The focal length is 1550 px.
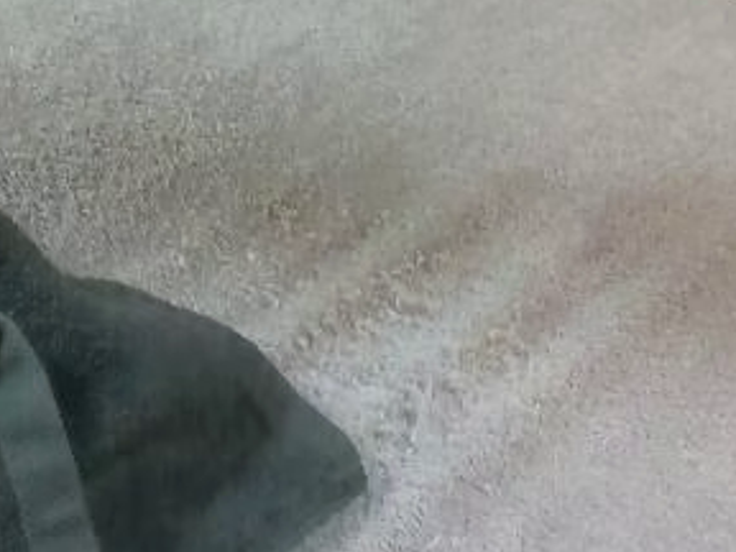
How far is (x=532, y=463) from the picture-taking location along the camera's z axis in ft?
1.601

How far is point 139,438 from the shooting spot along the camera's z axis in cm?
44.0

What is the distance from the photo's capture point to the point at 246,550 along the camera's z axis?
43.2 cm

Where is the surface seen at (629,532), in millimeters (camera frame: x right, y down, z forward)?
(78, 77, 485)

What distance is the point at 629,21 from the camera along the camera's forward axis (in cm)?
65.5

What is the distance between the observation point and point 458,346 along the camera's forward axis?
1.668 ft

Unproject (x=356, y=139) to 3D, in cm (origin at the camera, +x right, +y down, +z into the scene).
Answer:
(-0.4, -4.9, 55.6)

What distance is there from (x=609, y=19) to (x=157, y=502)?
1.050ft

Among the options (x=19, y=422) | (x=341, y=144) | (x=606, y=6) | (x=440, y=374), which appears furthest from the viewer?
(x=606, y=6)

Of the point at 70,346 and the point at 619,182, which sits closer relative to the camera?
the point at 70,346

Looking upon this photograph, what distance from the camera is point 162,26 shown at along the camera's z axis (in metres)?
0.561

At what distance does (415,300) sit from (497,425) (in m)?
0.050

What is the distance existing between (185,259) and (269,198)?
45 millimetres

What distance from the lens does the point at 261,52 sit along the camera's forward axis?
0.569 m

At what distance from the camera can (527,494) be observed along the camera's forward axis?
18.90 inches

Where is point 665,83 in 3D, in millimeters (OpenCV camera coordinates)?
(119, -78, 636)

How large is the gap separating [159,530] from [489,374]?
0.130 m

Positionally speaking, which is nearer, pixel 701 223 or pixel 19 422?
pixel 19 422

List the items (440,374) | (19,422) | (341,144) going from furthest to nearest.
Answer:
1. (341,144)
2. (440,374)
3. (19,422)

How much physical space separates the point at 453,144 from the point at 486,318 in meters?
0.079

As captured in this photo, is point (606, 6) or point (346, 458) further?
point (606, 6)

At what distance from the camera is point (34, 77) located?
20.59 inches

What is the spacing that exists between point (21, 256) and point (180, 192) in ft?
0.237
